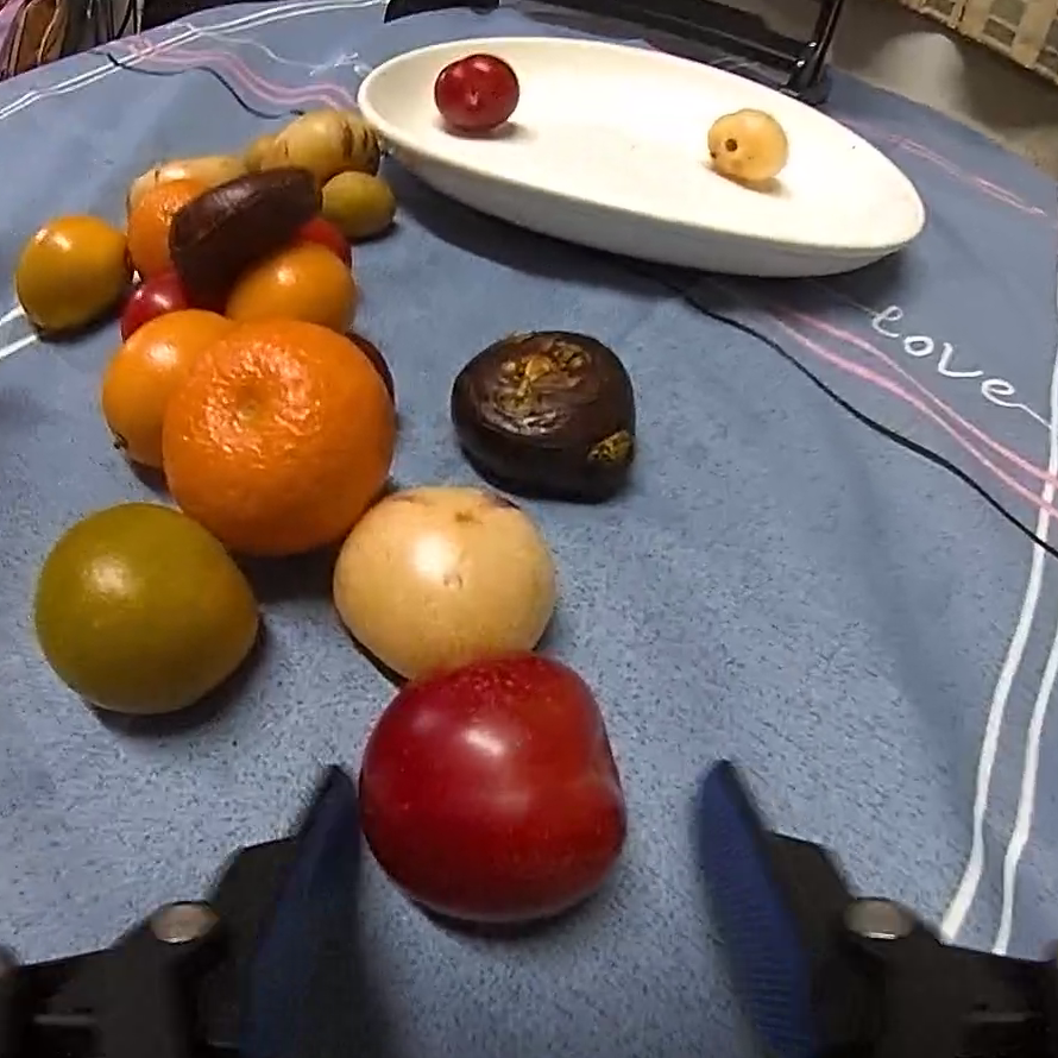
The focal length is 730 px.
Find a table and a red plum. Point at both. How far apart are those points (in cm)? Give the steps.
Table: pixel (781, 649), depth ≈ 15.1 cm
Red plum: pixel (491, 787), depth ≈ 9.5 cm
Gap in the image plane ≈ 6.0 cm
Depth gap = 15.1 - 9.5 = 5.6 cm
Distance = √(gap in the image plane² + depth gap²) = √(6.0² + 5.6²) = 8.2 cm
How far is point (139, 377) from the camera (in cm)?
14.0
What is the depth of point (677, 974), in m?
0.11
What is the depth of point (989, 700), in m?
0.15
